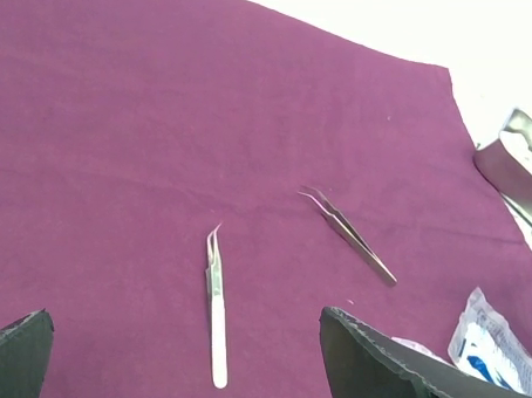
[request] Cutting the print down the middle and keeping only the right piece, would you still have most of the white packet seen at (486,350)?
[reply] yes
[request] Suppose the thin pointed metal instrument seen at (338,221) and the white packet seen at (486,350) swapped positions. From the camera's view, which side of the thin pointed metal instrument would the white packet seen at (486,350) sit on, left or right?
[reply] left
